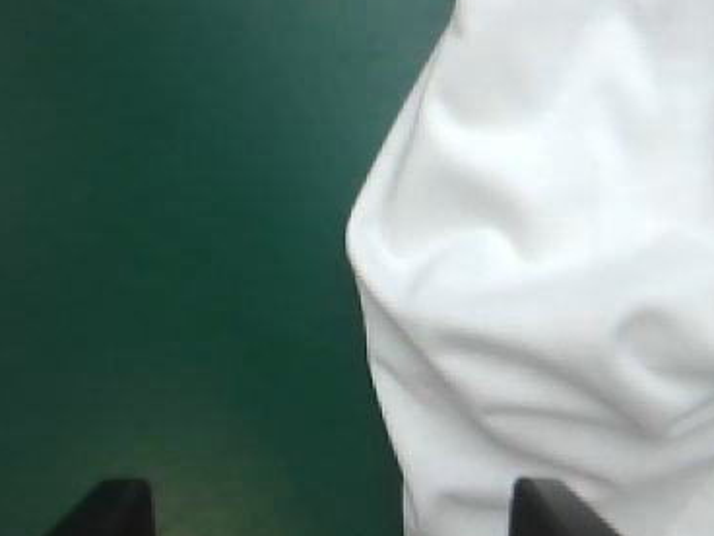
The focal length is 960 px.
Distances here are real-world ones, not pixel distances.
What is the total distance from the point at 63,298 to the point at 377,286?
0.098m

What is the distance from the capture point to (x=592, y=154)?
10.40 inches

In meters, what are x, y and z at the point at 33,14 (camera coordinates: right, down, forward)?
(-0.098, -0.077, 0.293)

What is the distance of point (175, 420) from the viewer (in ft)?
0.940

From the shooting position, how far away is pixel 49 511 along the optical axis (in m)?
0.292

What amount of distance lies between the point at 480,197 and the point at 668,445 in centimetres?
8.3

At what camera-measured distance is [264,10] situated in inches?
11.11

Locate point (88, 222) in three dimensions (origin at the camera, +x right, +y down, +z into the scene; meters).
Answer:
(-0.082, -0.014, 0.291)

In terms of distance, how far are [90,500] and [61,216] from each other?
0.652 ft

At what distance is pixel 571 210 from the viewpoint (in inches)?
10.43

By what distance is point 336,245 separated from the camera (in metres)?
0.280

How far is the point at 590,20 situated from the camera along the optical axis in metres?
0.264

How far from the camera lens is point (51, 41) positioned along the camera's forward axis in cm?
29.2

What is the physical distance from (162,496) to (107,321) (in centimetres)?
5.6

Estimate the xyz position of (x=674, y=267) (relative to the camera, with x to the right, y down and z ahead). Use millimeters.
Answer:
(80, 0, 245)

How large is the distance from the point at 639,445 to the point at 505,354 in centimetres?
4.2

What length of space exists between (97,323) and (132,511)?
19.4cm

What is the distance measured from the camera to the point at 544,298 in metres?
0.262
